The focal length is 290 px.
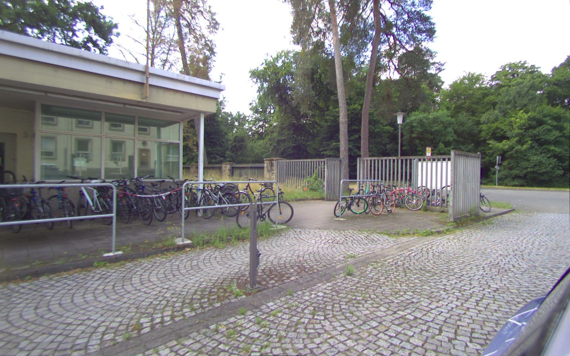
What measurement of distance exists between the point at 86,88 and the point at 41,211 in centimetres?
285

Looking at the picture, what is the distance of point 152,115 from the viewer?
9.51 metres

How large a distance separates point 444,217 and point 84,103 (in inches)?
441

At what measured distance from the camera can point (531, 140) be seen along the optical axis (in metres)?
39.3

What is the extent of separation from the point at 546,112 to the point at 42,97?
179 feet

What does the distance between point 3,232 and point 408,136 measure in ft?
155

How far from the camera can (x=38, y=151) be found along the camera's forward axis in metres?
9.14

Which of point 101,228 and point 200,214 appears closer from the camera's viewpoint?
point 101,228

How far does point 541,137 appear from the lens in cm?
4091

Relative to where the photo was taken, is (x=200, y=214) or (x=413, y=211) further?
(x=413, y=211)

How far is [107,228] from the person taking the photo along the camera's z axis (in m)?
6.55

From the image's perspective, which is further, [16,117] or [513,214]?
[513,214]

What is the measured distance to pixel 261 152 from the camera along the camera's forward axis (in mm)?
52516

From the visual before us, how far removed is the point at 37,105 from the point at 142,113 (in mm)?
2530

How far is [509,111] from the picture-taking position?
4576cm

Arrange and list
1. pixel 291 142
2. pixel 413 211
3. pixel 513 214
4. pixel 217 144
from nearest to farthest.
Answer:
1. pixel 413 211
2. pixel 513 214
3. pixel 291 142
4. pixel 217 144

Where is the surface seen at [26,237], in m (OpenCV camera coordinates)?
(-4.90, 1.16, 5.68)

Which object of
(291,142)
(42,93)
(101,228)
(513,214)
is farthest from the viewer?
(291,142)

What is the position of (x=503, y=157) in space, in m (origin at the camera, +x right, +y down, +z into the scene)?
(29.19, -2.10, 38.68)

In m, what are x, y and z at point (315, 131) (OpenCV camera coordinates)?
(6.24, -7.57, 53.38)

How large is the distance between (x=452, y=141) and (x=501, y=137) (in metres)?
6.38

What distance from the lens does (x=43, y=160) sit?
7.70 meters

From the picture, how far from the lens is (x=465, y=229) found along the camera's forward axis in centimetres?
836
